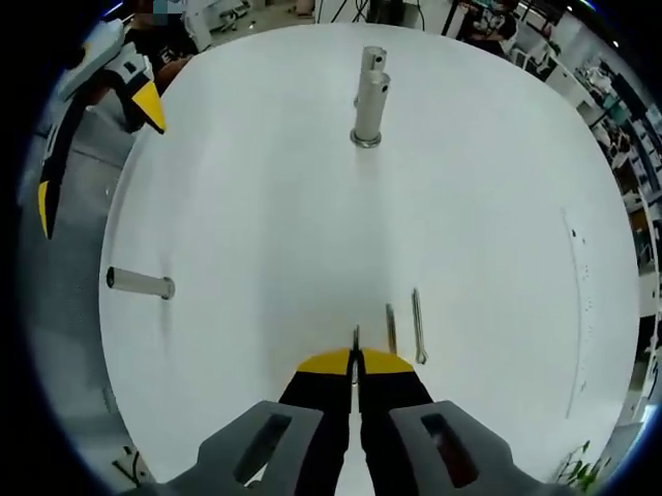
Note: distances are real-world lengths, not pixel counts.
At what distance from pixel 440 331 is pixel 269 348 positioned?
11.6cm

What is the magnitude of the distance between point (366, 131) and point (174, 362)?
0.241 metres

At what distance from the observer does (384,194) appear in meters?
0.158

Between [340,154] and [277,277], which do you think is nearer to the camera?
[277,277]

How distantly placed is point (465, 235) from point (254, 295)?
0.161 meters

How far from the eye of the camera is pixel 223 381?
12.1 centimetres

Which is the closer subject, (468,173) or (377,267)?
(377,267)

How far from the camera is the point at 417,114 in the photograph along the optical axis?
0.182 meters

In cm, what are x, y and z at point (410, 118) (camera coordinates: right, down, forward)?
(6.4, -13.2, 17.9)

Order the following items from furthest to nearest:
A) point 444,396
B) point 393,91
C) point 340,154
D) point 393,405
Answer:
1. point 393,91
2. point 340,154
3. point 444,396
4. point 393,405

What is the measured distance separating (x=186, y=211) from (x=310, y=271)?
0.122m

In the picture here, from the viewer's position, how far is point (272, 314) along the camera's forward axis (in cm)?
13.5

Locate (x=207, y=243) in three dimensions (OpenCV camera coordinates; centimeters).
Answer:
(-10.4, -0.8, 14.5)

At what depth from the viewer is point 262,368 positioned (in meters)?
0.126

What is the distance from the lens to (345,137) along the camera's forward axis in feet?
0.557

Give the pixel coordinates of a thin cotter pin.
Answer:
(356, 347)

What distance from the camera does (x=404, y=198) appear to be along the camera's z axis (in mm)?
157

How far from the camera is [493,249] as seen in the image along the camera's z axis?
15.1cm
